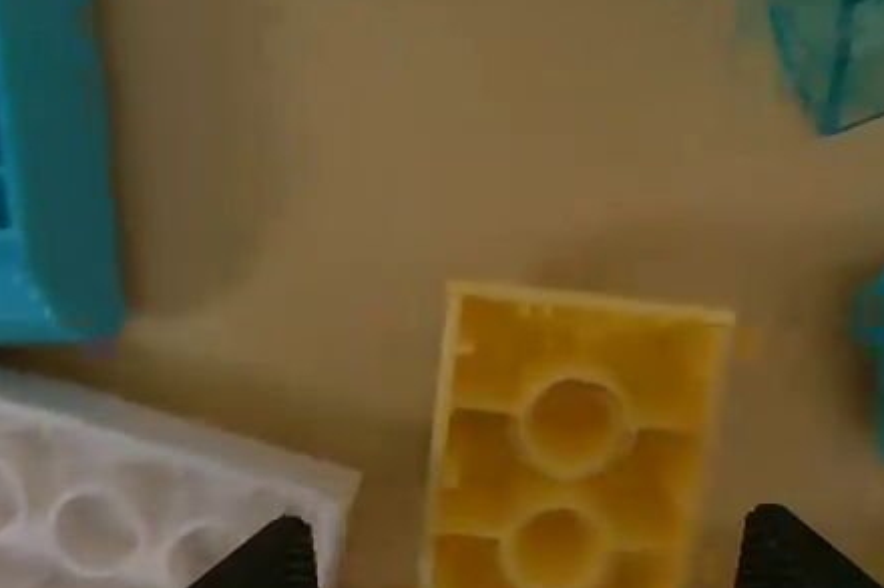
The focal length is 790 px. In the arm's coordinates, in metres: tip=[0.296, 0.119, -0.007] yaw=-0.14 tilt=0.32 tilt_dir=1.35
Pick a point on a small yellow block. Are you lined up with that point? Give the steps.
Small yellow block: pixel (563, 534)
Going straight down, the gripper lands at: (531, 554)
Offset right in the image ≈ 0.003 m
Offset up in the image ≈ 0.005 m
Image right, in the arm's axes = (cos(yaw), sin(yaw)) = (cos(-0.14), sin(-0.14)) = (0.990, -0.140)
Image up, in the arm's axes = (-sin(yaw), cos(yaw)) = (0.140, 0.990)
Move = offset right × image right + offset up × image up = 0.003 × (0.990, -0.140) + 0.005 × (0.140, 0.990) = (0.004, 0.005) m
New position = tip + move = (0.296, 0.119) + (0.004, 0.005) = (0.300, 0.124) m
Distance to move = √(0.004² + 0.005²) = 0.006 m
Lined up (within 0.02 m)? 0.006 < 0.02, so yes
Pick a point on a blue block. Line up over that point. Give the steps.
Blue block: pixel (61, 121)
Going straight down, the gripper lands at: (531, 554)
Offset right in the image ≈ -0.058 m
Offset up in the image ≈ 0.052 m
Image right, in the arm's axes = (cos(yaw), sin(yaw)) = (cos(-0.14), sin(-0.14)) = (0.990, -0.140)
Image up, in the arm's axes = (-sin(yaw), cos(yaw)) = (0.140, 0.990)
Move = offset right × image right + offset up × image up = -0.058 × (0.990, -0.140) + 0.052 × (0.140, 0.990) = (-0.050, 0.060) m
New position = tip + move = (0.296, 0.119) + (-0.050, 0.060) = (0.246, 0.179) m
Distance to move = √((-0.050)² + 0.060²) = 0.078 m
Lined up already (within 0.02 m)? 0.078 ≥ 0.02, so no
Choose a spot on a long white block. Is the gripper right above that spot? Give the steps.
Long white block: pixel (89, 530)
Going straight down, the gripper lands at: (531, 554)
Offset right in the image ≈ -0.062 m
Offset up in the image ≈ -0.004 m
Image right, in the arm's axes = (cos(yaw), sin(yaw)) = (cos(-0.14), sin(-0.14)) = (0.990, -0.140)
Image up, in the arm's axes = (-sin(yaw), cos(yaw)) = (0.140, 0.990)
Move = offset right × image right + offset up × image up = -0.062 × (0.990, -0.140) + (-0.004) × (0.140, 0.990) = (-0.062, 0.005) m
New position = tip + move = (0.296, 0.119) + (-0.062, 0.005) = (0.234, 0.124) m
Distance to move = √((-0.062)² + 0.005²) = 0.062 m
Lined up (within 0.02 m)? 0.062 ≥ 0.02, so no
